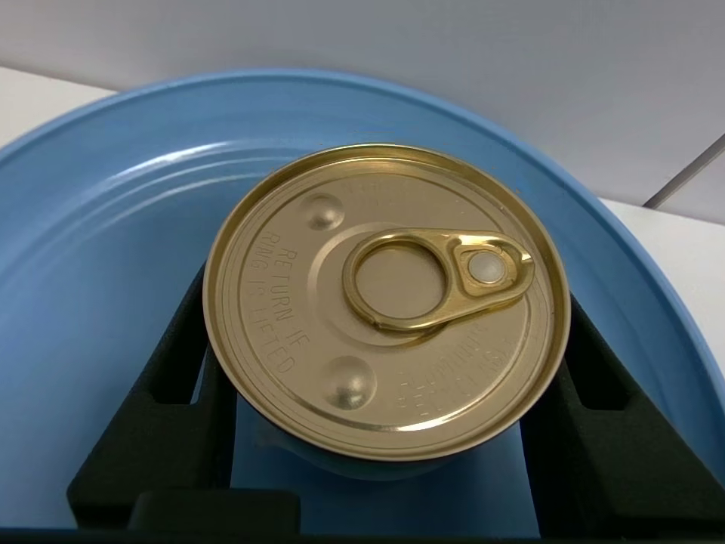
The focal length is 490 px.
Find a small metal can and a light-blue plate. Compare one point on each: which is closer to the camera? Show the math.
Small metal can: at (387, 301), depth ≈ 8.8 cm
Light-blue plate: at (8, 304), depth ≈ 13.1 cm
Compare the depths: 8.8 < 13.1
Closer to the camera: small metal can
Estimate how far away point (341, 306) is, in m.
0.088
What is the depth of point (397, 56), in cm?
14.3
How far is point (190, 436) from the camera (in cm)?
7.6
